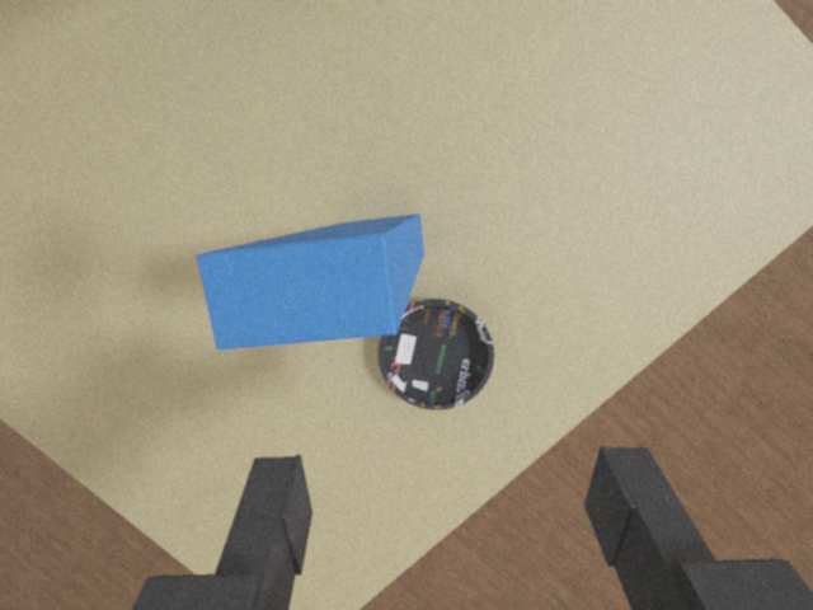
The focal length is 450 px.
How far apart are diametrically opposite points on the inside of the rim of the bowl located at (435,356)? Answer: 8 cm
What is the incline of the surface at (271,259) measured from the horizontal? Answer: 0°
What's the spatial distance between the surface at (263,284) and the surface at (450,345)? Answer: 23 cm
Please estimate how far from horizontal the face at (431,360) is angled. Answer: 0°
